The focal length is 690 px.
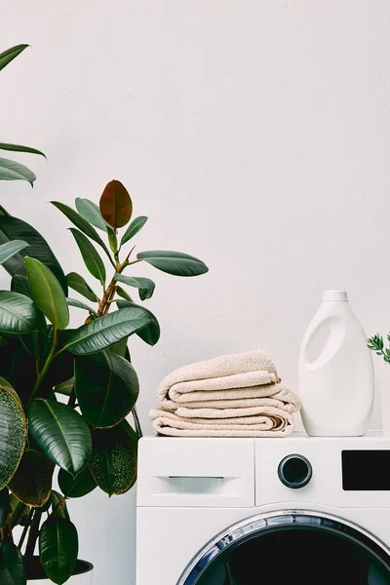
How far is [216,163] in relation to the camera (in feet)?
5.83

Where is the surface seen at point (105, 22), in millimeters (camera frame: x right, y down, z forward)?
(-234, -709, 1823)

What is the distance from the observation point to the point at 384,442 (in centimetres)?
123

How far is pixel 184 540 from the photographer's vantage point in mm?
1205

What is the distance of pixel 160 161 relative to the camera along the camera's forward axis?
1788 mm

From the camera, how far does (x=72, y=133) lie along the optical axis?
5.91ft

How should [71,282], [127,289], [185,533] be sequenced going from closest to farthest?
[185,533], [71,282], [127,289]

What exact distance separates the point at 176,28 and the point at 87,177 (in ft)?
1.49

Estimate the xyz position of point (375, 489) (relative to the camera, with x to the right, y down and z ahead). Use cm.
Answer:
(32, 35, 122)

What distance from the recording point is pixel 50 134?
1.80 metres

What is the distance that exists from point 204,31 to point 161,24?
0.11 meters

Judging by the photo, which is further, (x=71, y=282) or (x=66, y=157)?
(x=66, y=157)

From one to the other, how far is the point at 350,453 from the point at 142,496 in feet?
1.23

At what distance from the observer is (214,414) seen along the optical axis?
1296 mm

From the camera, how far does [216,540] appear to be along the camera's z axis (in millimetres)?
1203

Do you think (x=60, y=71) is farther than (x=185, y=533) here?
Yes

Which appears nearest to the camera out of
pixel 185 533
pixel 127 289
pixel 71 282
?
pixel 185 533

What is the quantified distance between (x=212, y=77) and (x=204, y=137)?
0.53ft

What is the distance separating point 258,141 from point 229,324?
1.55 feet

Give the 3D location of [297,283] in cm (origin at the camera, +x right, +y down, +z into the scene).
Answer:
(26, -2, 174)

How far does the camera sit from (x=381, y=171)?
176 centimetres

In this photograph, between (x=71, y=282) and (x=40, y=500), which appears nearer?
(x=40, y=500)

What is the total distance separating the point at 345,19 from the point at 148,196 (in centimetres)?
69
